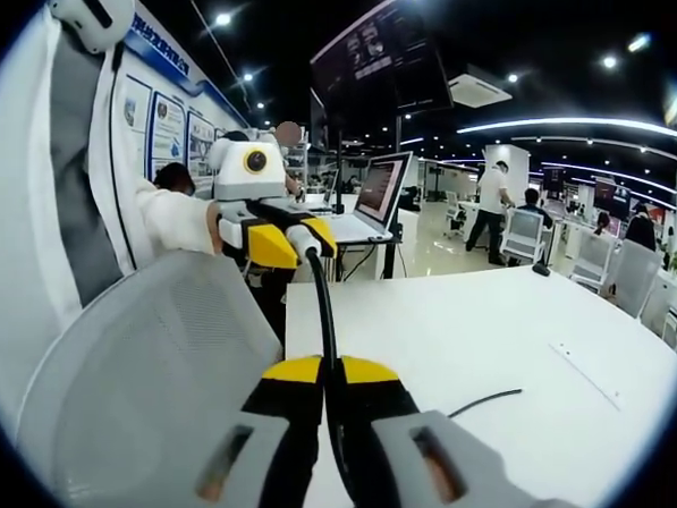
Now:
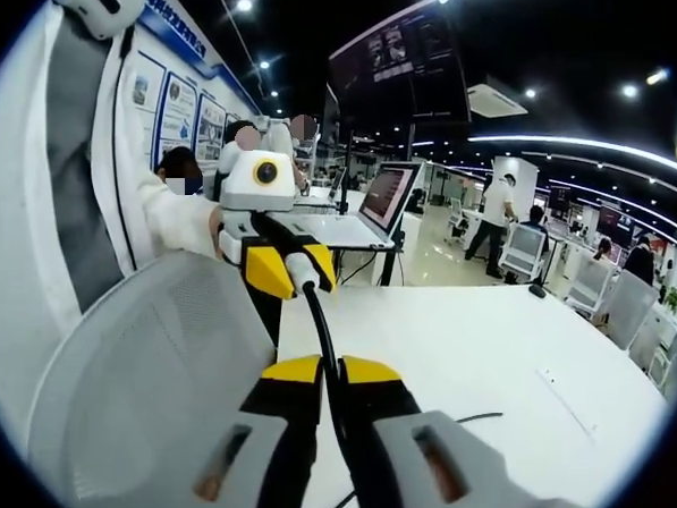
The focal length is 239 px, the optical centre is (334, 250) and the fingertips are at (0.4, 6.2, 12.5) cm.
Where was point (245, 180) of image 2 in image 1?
[237, 171]
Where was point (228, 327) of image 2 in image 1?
[230, 325]
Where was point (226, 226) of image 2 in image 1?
[224, 215]
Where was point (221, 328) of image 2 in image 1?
[223, 326]
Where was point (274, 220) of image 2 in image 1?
[270, 205]
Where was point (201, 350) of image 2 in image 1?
[203, 349]
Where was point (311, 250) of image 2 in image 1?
[309, 222]
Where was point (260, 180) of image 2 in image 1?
[251, 169]
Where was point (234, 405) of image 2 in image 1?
[236, 405]
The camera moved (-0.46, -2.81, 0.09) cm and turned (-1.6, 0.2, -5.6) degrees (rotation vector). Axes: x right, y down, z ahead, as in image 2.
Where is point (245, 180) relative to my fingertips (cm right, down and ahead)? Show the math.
In image 1: (237, 171)
Lens distortion: too large to triangulate
Depth ≈ 20.9 cm
Right of the camera ≈ -8.4 cm
Down from the camera ≈ -6.6 cm
From the fingertips = (right, down, depth) - fingertips = (-8.4, -6.6, 20.9) - (0.4, 6.2, 12.5) = (-8.8, -12.8, 8.4) cm
Between the fingers? no
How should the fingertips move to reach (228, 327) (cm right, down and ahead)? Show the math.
In image 1: (230, 325)
Lens distortion: too large to triangulate
Depth ≈ 31.4 cm
Right of the camera ≈ -15.6 cm
Down from the camera ≈ 11.2 cm
From the fingertips = (right, down, depth) - fingertips = (-15.6, 11.2, 31.4) - (0.4, 6.2, 12.5) = (-16.0, 5.0, 18.9) cm
Between the fingers? no
